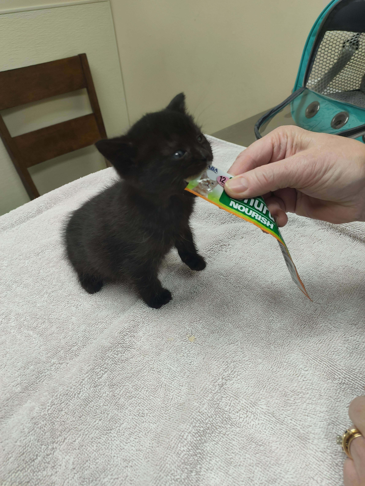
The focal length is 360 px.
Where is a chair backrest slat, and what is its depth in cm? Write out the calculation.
Position in the image: (57, 139)
Opposite edges: (20, 152), (97, 126)
Span in pixels = √((97 - 20)² + (152 - 126)²) = 81 px
True span ≈ 16.0 cm
Distance = focal length × true span / span in pixels = 360 × 16.0 / 81 = 71.1 cm
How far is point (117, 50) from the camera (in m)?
0.74
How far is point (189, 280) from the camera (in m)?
0.43
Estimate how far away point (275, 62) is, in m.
0.65
